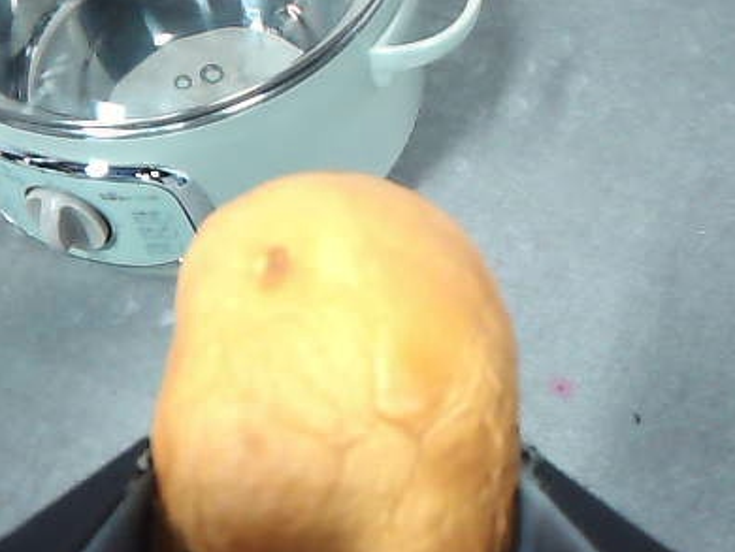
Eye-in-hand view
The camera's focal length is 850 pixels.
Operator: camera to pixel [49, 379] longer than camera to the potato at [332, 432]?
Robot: yes
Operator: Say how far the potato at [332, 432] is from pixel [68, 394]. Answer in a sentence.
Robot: The segment joining the potato at [332, 432] and pixel [68, 394] has a length of 36.7 cm.
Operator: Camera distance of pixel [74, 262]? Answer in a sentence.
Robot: In this image, the depth of pixel [74, 262] is roughly 46.7 cm.
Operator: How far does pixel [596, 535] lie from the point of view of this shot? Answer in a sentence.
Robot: Relative to the camera, pixel [596, 535] sits at a depth of 10.0 cm.
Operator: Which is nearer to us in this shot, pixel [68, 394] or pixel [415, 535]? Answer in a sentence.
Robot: Of pixel [415, 535] and pixel [68, 394], the one nearer the lens is pixel [415, 535].
